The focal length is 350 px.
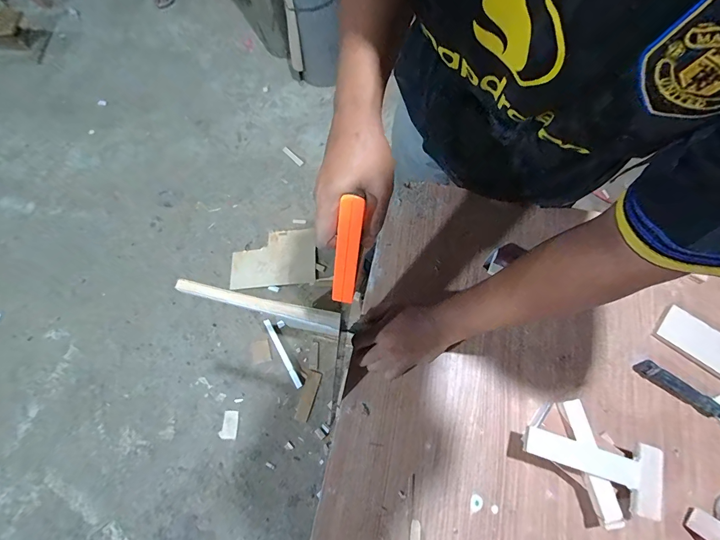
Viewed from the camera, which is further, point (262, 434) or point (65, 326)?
point (65, 326)

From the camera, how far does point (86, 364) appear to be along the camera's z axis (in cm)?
123.5

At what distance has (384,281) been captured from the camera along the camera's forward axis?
55.3 cm

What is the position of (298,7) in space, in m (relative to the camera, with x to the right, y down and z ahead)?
(-0.233, -0.994, 1.308)

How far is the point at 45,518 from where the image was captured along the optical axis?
42.20 inches

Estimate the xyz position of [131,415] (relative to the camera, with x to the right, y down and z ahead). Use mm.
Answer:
(-773, 493, 1172)

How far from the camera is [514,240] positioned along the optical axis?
571 millimetres

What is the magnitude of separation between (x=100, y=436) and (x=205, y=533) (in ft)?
1.56

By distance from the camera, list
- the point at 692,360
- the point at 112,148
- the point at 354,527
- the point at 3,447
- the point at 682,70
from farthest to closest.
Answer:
the point at 112,148 → the point at 3,447 → the point at 692,360 → the point at 354,527 → the point at 682,70

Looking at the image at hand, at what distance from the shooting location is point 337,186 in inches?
12.17

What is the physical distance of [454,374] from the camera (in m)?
0.51

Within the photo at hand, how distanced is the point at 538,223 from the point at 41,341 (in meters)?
1.65

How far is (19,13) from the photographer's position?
5.663 feet

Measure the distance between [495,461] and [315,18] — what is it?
1.63 meters

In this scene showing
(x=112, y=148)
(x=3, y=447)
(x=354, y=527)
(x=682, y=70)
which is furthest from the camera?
(x=112, y=148)

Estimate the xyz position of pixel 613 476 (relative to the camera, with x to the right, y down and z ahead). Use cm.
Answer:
(29.8, 24.3, 40.8)

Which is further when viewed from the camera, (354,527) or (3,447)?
(3,447)

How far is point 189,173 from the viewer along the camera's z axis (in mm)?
1483

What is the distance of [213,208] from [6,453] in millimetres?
1059

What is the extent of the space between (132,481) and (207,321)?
0.54 metres

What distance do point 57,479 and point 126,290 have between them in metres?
0.63

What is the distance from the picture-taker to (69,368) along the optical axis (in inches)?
48.60

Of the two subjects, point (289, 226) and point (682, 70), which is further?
point (289, 226)
